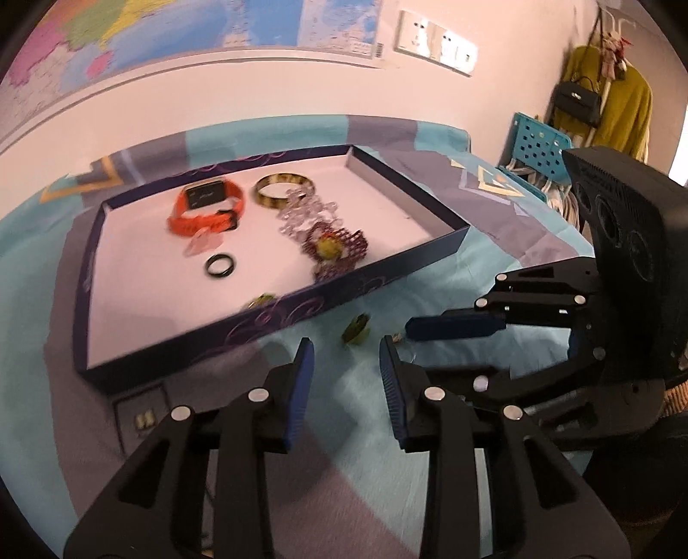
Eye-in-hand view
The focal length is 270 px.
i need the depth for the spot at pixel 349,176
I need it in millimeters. It's 300 millimeters away.
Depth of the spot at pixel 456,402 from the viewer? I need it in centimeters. Its depth is about 7.1 centimeters.
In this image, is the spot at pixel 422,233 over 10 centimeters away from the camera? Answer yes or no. yes
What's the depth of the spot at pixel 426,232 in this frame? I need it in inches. Estimated at 9.6 inches.
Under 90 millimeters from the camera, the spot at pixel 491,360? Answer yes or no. no
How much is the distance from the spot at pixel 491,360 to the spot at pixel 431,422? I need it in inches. Approximately 4.6 inches.
